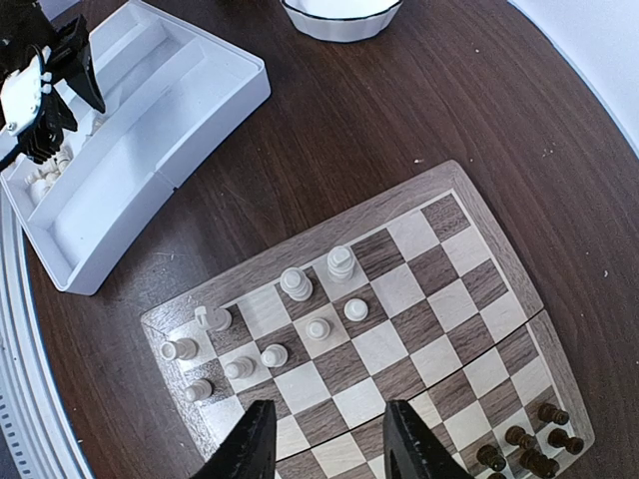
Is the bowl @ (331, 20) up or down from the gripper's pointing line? up
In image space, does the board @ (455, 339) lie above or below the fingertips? above
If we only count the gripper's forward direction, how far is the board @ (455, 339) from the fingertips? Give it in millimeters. 113
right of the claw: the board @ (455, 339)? yep
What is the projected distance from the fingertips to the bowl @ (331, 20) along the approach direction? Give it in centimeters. 28.2
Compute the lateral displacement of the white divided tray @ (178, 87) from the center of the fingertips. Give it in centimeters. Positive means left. +16.0
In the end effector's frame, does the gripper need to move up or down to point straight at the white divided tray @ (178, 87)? up
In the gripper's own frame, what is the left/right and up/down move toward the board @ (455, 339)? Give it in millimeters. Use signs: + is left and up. [-92, -70]
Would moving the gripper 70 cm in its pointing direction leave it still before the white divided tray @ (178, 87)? nope
